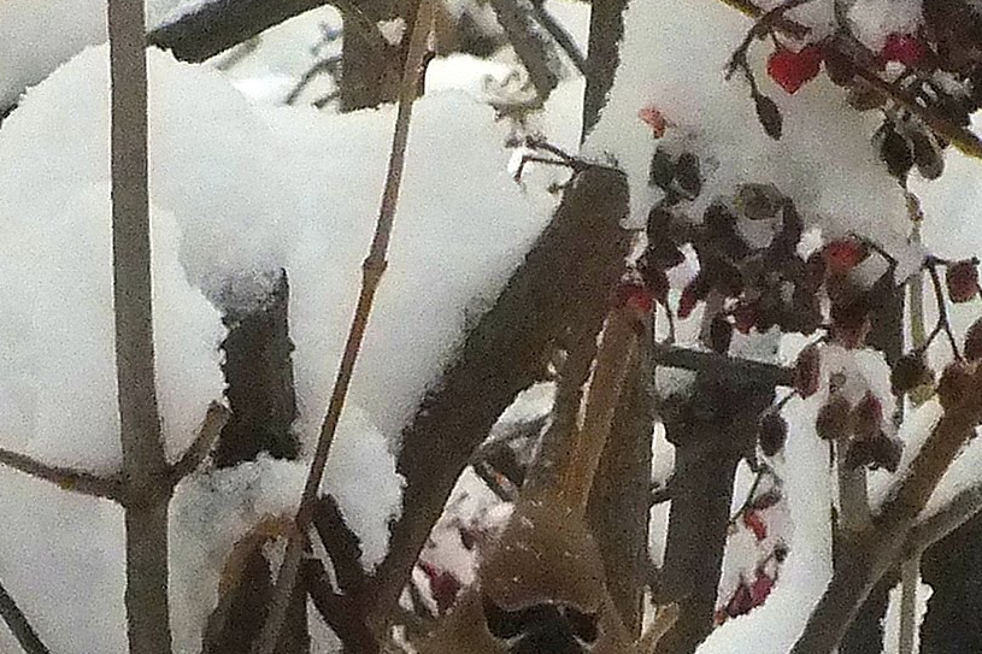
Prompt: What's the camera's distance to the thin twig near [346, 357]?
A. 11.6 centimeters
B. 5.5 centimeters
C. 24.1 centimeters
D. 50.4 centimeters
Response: D. 50.4 centimeters

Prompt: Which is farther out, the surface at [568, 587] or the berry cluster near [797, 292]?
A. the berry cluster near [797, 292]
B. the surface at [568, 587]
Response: B. the surface at [568, 587]

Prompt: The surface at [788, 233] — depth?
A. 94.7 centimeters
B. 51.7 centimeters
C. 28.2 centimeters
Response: B. 51.7 centimeters

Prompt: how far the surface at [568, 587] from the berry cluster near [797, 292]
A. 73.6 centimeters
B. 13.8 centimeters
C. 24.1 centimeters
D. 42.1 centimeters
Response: B. 13.8 centimeters

